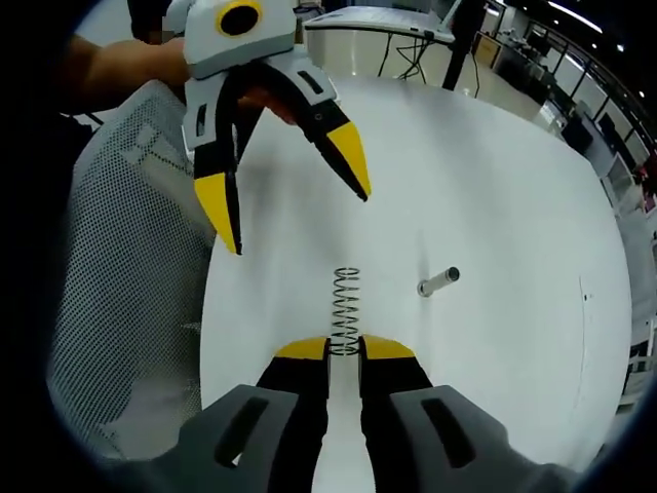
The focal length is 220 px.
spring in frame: Yes
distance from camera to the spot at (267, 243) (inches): 8.4
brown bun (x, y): Not in frame
